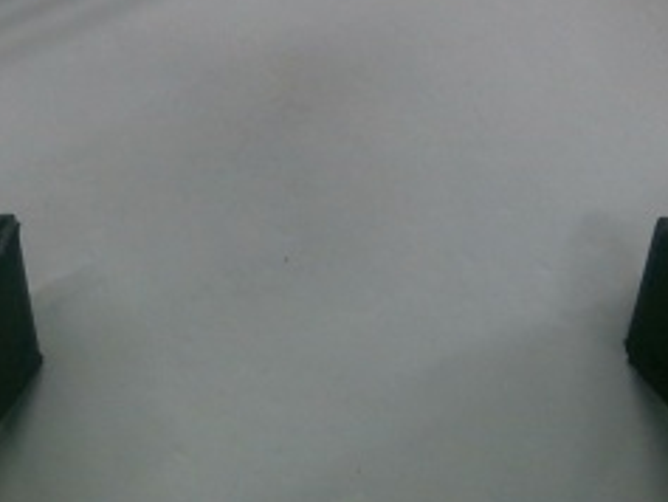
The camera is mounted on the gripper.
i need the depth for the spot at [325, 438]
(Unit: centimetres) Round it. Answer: 10
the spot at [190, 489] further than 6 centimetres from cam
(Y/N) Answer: Y
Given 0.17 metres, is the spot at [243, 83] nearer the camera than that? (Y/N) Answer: Y
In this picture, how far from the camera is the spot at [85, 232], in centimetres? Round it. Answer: 11
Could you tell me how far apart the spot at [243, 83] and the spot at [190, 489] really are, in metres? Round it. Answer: 0.07
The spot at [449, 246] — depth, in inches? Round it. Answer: 4
